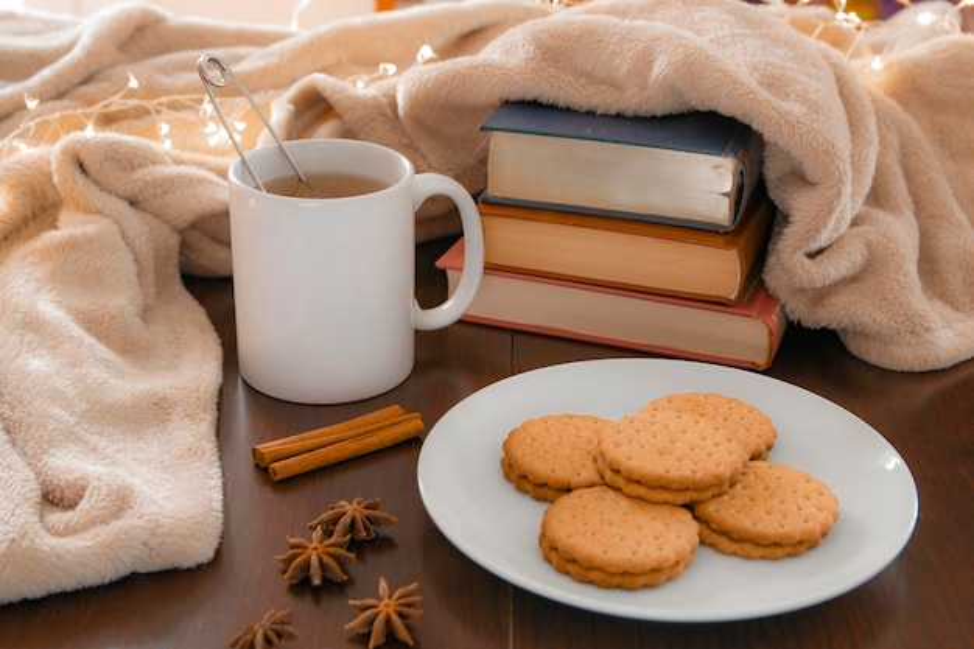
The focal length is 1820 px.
Behind the white ceramic plate at [713, 573], at a greater camera distance, sits the blue hardcover book at [624, 164], by 16.2 cm.
The depth of the cinnamon stick at [347, 449] is 76.0 cm.
The round sandwich cookie at [616, 539] has a depth from the camera of 66.4 cm.
The camera sees the white ceramic mug at a depth of 77.5 cm.
The z-distance from the camera to the spot at pixel [587, 147] is 84.0 cm.
The spot at pixel [137, 212] lies at a distance from the blue hardcover book at [624, 164] of about 23.9 cm.
The white ceramic plate at [713, 573] and the white ceramic mug at [335, 273] sit about 21.3 cm from each other.
